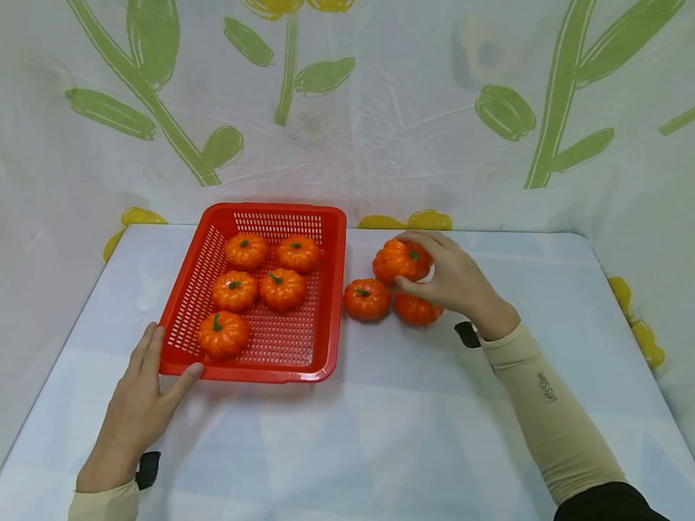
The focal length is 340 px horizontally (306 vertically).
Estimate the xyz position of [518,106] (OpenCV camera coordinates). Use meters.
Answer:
(0.261, -0.260, 0.522)

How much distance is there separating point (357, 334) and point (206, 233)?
0.335m

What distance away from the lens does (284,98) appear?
1.664 ft

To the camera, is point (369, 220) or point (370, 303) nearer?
point (370, 303)

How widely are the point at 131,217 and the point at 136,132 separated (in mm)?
236

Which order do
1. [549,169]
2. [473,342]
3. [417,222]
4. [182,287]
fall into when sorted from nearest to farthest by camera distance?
[473,342] < [182,287] < [549,169] < [417,222]

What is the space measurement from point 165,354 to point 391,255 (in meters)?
0.358

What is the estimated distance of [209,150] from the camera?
0.579 meters

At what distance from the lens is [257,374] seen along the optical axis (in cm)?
46.4

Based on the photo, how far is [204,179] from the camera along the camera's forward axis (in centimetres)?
63.3

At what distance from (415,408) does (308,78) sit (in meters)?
0.568

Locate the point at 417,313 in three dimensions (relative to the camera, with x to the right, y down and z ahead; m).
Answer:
(0.119, 0.101, 0.587)

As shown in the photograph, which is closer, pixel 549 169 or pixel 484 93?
pixel 484 93

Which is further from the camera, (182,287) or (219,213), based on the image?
(219,213)

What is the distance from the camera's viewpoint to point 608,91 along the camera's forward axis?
0.499m

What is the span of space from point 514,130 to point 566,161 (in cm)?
12.4

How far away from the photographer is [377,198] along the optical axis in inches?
26.68

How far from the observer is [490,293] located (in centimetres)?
44.0

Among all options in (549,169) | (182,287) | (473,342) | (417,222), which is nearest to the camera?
(473,342)

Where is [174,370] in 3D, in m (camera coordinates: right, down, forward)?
(-0.239, 0.170, 0.463)

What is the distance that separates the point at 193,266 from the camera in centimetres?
56.0

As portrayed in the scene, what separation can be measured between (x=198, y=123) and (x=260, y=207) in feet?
0.597

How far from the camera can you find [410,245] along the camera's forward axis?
1.680 ft
